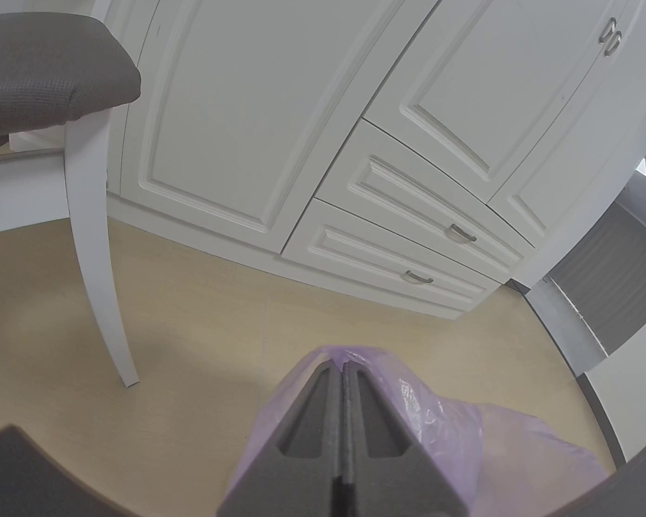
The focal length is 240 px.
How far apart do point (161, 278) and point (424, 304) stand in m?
0.795

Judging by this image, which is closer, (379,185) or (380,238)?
(379,185)

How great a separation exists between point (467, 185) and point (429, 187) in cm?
10.3

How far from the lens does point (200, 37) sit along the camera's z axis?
0.266m

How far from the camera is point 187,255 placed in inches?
21.62

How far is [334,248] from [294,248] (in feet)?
0.315

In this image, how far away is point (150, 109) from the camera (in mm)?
332

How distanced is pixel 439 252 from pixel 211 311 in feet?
1.939

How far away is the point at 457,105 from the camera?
362 millimetres

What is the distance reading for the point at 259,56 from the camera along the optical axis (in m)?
0.300

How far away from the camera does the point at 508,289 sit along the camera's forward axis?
70.32 inches

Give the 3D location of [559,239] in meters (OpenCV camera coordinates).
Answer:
(1.963, -0.122, 1.459)

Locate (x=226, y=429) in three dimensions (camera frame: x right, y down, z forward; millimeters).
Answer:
(-164, 285, 344)

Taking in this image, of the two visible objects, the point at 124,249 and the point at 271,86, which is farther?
the point at 124,249

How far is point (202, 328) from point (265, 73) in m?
0.477

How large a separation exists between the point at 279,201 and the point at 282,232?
82mm

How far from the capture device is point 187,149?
0.395 metres

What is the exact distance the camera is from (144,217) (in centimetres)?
49.1

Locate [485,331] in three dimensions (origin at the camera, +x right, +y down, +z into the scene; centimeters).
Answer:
(79.6, 37.3, 101.9)

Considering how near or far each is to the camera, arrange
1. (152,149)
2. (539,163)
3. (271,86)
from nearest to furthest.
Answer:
1. (271,86)
2. (152,149)
3. (539,163)

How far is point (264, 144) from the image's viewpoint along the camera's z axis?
404mm

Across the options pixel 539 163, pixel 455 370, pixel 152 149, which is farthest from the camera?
pixel 455 370

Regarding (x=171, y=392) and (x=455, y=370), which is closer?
(x=171, y=392)
